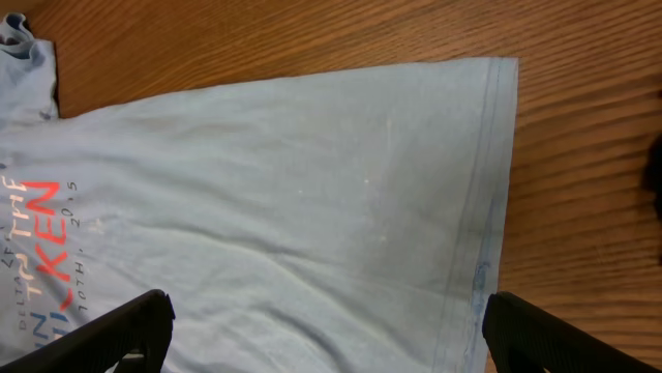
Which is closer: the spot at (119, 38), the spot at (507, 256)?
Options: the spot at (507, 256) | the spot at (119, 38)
the spot at (507, 256)

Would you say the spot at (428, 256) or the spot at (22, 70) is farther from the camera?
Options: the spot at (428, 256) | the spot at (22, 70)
the spot at (22, 70)

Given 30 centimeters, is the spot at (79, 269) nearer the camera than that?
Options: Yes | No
No

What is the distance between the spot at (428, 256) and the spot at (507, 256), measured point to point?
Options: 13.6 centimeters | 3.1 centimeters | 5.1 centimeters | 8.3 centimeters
5.1 centimeters

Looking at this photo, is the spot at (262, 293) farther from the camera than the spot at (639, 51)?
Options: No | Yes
Yes

